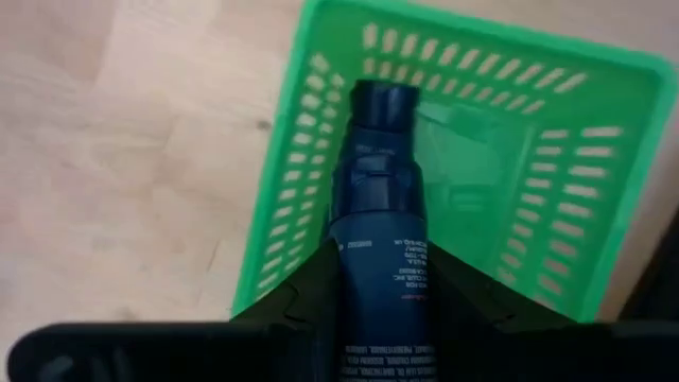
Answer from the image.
- more distant: the dark blue bottle near 382,213 or the green basket near 530,202: the green basket
- the surface at 469,163 distance from lens: 0.16 m
- the surface at 280,25 camera distance: 0.16 m
- measured distance the surface at 187,46 to the surface at 152,16: 0.02 m
- camera-to-surface at 445,167 distance: 0.16 m
- distance between the dark blue bottle near 382,213 and the green basket near 530,202: 0.10 m
- distance from camera to the surface at 33,42: 0.17 m
